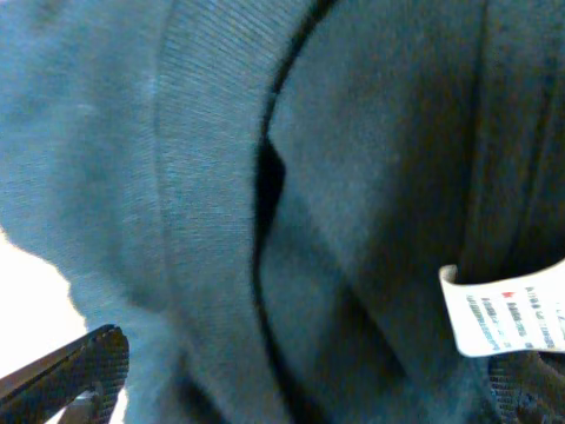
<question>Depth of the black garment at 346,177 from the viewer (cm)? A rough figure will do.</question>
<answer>About 9 cm.</answer>
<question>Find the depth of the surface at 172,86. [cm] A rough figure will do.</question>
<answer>11 cm.</answer>
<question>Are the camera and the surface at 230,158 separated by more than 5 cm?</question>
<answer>Yep</answer>
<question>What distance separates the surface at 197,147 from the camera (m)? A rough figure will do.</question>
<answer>The depth is 0.11 m.</answer>
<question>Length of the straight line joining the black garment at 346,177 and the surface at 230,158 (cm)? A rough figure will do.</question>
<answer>Around 3 cm.</answer>
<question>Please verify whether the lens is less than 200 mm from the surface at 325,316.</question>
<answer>Yep</answer>
